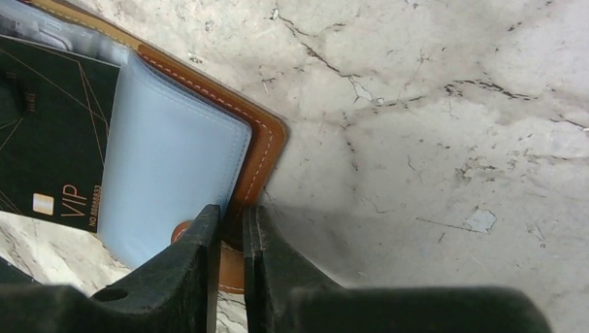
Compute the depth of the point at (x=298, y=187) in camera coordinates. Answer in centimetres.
About 14.0cm.

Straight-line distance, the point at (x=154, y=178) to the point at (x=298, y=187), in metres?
My estimate is 0.055m.

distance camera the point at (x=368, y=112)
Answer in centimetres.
12.0cm.

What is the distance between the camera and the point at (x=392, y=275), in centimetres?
14.2cm from the camera.

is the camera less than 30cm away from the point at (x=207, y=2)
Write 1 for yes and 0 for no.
1

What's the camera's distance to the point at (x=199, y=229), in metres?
0.115m or so.

